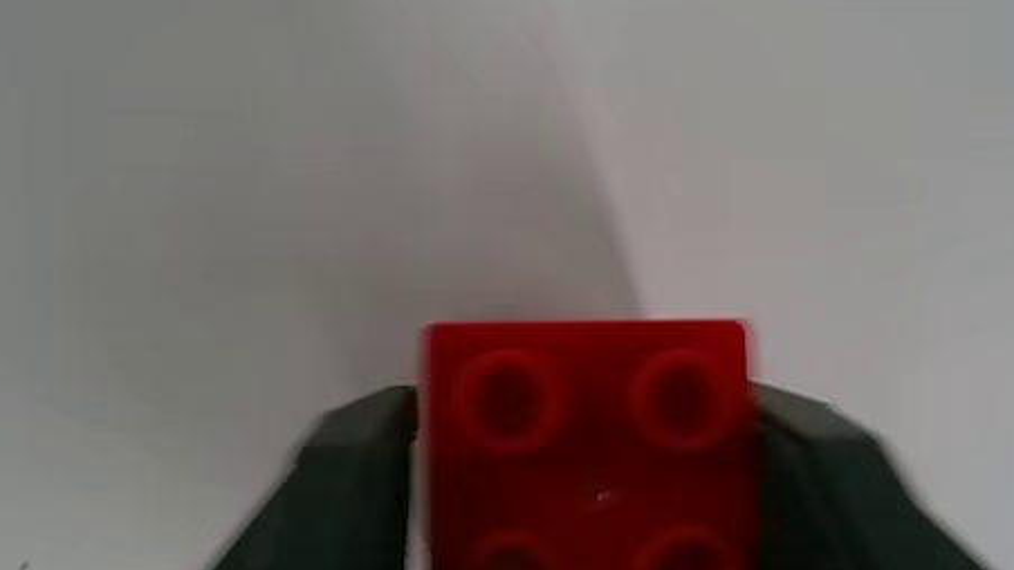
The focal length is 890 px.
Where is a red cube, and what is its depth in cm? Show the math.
Pixel: (591, 488)
Edge pixels: (428, 494), (756, 486)
Size in pixels = √((756 - 428)² + (494 - 486)²) = 328 px
Physical size ≈ 3.0 cm
Depth = focal length · physical size / size in pixels = 890 · 3.0 / 328 = 8.1 cm
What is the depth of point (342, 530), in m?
0.067
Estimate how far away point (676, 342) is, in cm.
8.5
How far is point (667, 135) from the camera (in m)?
0.130
